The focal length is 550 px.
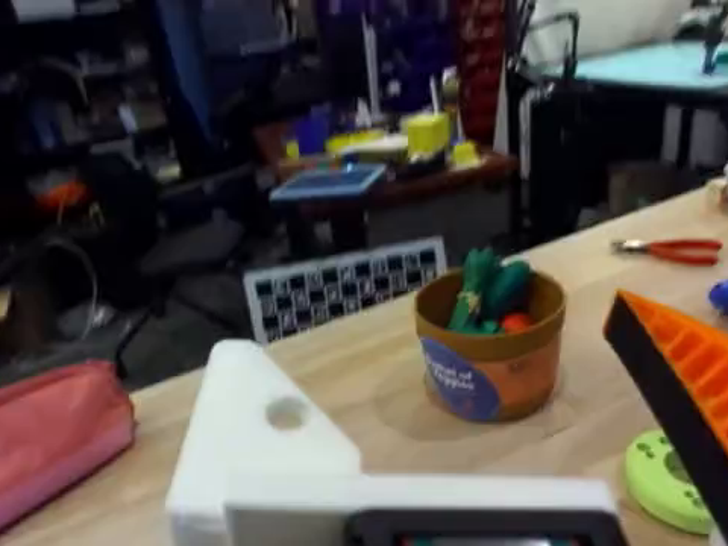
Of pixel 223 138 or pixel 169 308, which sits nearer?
pixel 169 308

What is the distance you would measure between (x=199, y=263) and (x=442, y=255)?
1140 mm

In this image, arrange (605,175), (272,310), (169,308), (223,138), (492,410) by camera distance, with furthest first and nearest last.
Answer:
(223,138) → (169,308) → (605,175) → (272,310) → (492,410)

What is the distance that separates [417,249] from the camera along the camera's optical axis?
170.7 centimetres

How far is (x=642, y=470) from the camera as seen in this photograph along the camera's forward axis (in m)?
0.405

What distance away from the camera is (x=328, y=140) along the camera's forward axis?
2290 millimetres

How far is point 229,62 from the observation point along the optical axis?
157.86 inches

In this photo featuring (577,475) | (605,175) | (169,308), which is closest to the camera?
(577,475)

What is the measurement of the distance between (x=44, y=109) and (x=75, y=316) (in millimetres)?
1660

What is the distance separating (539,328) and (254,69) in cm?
405.0

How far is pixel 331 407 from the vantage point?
56.2cm

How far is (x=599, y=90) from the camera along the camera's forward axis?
216.6 centimetres

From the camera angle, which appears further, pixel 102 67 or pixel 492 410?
pixel 102 67

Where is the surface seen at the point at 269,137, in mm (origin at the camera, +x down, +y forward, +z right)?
(-700, 2850, -490)

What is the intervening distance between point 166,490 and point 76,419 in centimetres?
11.2

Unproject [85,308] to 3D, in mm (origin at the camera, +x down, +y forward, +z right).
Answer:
(204, 3129, -1590)

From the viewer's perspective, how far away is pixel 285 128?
119.64 inches

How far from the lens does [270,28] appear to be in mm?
4025

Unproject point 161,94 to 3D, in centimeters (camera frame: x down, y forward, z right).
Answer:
(-122.2, 378.2, -139.0)

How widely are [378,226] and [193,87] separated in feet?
5.092

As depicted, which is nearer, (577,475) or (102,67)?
(577,475)

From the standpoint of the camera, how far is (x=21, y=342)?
9.405ft

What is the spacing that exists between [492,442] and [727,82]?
5.622 ft
